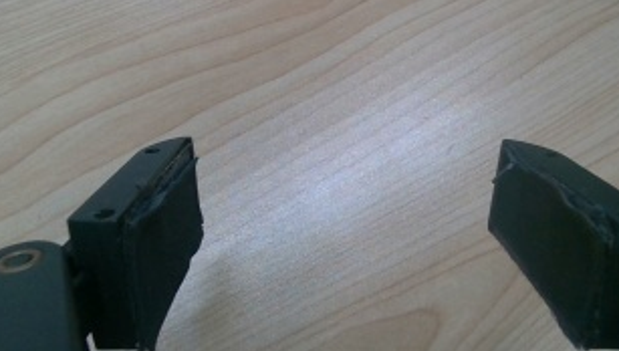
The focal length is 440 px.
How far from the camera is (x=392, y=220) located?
14.7 centimetres

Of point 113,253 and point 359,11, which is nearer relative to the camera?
point 113,253

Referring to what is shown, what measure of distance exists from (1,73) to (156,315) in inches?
4.95

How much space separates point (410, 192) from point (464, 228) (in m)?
0.022

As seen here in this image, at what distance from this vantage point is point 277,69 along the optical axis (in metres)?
0.168

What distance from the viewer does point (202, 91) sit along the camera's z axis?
0.161m

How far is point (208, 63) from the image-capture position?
0.546 feet

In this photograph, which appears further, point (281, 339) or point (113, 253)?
point (281, 339)

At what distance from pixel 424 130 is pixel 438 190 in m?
0.024

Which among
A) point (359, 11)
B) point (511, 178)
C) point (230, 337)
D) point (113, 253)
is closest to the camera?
point (113, 253)

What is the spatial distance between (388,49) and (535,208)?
10.6 centimetres

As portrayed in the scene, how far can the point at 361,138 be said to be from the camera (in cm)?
15.9

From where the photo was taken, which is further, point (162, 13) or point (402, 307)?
point (162, 13)

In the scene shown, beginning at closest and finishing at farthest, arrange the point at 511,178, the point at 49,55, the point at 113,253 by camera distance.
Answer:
the point at 113,253, the point at 511,178, the point at 49,55

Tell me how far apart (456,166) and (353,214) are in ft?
0.142

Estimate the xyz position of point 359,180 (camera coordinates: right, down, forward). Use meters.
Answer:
(0.018, 0.002, 0.152)

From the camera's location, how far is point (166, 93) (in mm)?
159

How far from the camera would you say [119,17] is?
0.562 feet

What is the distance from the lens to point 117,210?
0.239 ft

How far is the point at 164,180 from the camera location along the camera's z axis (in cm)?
8.8

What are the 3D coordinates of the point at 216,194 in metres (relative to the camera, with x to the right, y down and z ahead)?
(-0.030, 0.006, 0.145)

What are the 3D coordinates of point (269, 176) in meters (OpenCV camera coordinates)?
(-0.014, 0.000, 0.150)

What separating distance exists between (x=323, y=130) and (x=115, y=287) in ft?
0.327
